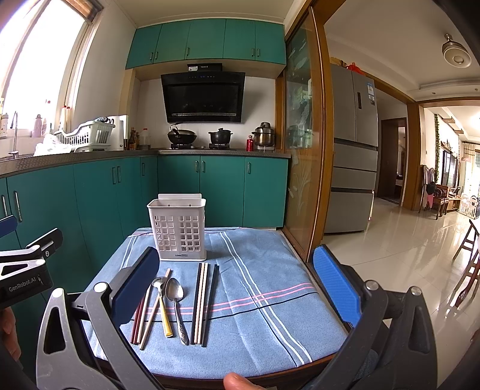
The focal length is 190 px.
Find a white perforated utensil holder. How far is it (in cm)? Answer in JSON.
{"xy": [178, 229], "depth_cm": 43.7}
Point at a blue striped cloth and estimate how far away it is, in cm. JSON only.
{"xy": [258, 300], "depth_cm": 33.2}
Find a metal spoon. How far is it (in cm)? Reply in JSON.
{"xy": [177, 305], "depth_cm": 30.1}
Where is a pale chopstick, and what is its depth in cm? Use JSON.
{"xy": [151, 317], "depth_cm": 25.4}
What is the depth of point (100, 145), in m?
0.848
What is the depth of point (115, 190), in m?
0.940
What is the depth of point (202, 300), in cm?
32.1
